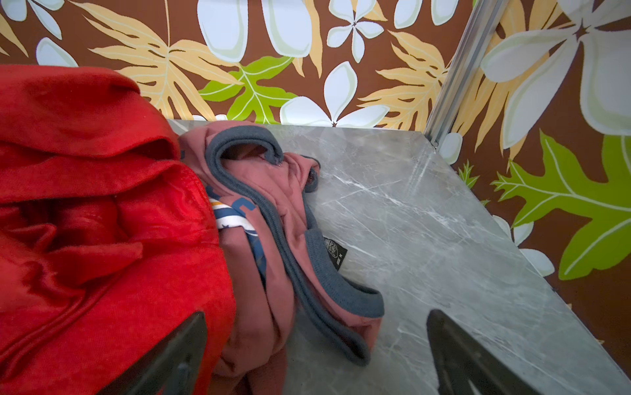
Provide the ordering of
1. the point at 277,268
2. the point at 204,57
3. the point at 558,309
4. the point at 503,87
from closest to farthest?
the point at 277,268 < the point at 558,309 < the point at 503,87 < the point at 204,57

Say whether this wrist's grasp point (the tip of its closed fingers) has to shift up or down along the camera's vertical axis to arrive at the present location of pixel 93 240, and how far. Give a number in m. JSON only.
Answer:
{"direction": "up", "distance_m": 0.030}

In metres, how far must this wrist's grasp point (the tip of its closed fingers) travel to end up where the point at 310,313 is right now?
0.079

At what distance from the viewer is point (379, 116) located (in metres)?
0.479

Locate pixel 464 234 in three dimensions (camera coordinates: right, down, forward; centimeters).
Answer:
(17.8, 4.2, 26.5)

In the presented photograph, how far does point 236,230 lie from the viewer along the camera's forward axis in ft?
0.554

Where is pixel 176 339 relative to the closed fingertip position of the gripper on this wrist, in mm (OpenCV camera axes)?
(-47, -4, -17)

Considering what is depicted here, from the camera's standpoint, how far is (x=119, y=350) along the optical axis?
0.095 metres

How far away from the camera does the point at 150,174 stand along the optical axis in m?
0.131

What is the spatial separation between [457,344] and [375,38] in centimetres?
44.3

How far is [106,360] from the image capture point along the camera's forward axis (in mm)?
92

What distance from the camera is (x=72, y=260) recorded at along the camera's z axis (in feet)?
0.289

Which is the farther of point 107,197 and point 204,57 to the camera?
point 204,57

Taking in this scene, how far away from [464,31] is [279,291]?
497 millimetres

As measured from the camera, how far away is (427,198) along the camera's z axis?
30.7cm

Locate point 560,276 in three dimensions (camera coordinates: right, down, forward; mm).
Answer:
(298, 91, 269)

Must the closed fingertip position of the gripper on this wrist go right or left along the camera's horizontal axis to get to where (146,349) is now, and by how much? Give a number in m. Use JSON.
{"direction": "left", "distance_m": 0.072}

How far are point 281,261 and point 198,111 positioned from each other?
16.08 inches

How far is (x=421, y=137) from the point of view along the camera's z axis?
17.34 inches

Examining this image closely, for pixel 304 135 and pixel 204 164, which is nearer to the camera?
pixel 204 164

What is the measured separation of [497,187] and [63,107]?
0.487m

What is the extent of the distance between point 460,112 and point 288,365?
0.500 meters

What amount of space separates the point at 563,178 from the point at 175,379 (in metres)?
0.403

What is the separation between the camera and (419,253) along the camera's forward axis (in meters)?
0.241

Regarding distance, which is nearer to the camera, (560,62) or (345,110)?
(560,62)

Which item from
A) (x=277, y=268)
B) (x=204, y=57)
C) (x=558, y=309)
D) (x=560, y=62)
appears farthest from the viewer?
(x=204, y=57)

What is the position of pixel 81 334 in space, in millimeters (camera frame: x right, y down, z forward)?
(-103, 57, 98)
